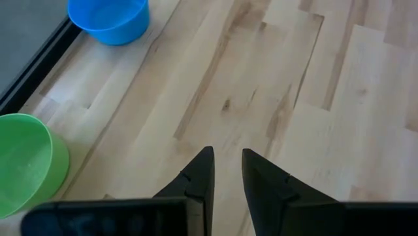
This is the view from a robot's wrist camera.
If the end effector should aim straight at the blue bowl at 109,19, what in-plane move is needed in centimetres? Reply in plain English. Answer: You'd go 18.0 cm left and 9.3 cm up.
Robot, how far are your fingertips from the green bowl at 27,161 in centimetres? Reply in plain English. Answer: Roughly 30.4 cm.
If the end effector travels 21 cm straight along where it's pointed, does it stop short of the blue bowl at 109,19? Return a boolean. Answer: true
